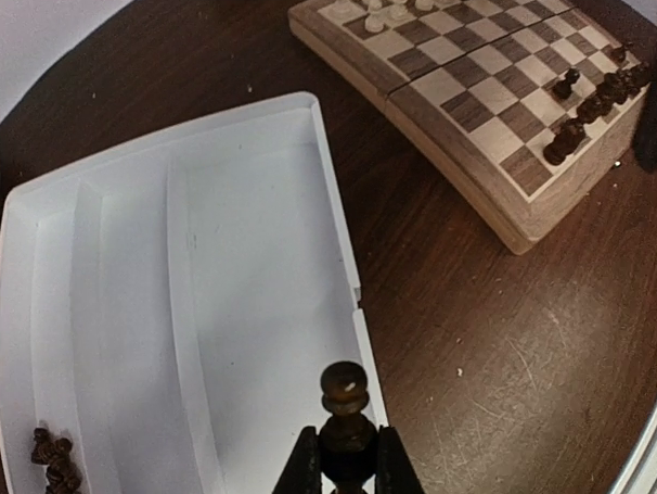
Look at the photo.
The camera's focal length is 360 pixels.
Estimate the camera's range to pixel 651,338.
195 mm
Please estimate how far pixel 153,458 lies from pixel 546,97.
388 mm
Estimate the real-world distance between pixel 284,188 and pixel 651,338.
299 mm
nearer the camera? pixel 546,97 or pixel 153,458
Pixel 153,458
does pixel 406,15 sit further than 100 mm away from the lens
True or false?
True
Camera distance of pixel 165,140?
226 mm
If I'm looking through this camera, how far away is pixel 538,28?
267 mm
Pixel 165,140 to pixel 406,15, how far?
223 mm
